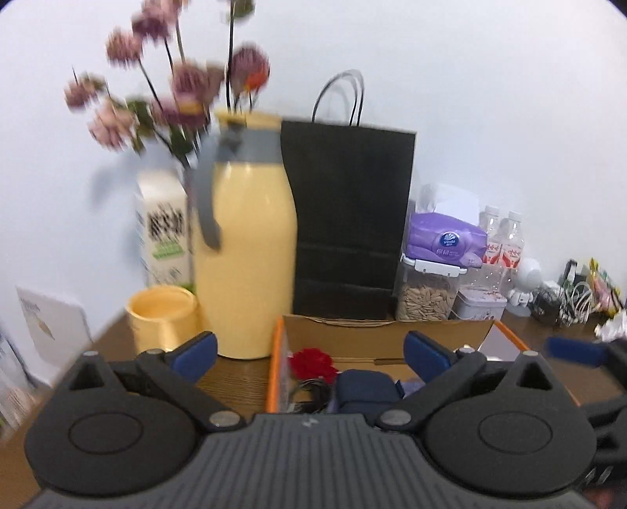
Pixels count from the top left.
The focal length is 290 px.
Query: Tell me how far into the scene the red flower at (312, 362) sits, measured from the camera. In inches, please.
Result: It's roughly 13.3 in from the lens.
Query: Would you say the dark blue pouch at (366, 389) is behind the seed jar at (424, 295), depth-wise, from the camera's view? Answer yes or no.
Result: no
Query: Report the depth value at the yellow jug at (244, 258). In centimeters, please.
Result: 33.1 cm from the camera.
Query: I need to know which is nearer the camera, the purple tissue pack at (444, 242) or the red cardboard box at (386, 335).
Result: Closer: the red cardboard box
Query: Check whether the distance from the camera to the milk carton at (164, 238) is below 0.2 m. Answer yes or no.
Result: no
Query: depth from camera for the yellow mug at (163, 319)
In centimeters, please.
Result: Roughly 30.9 cm.
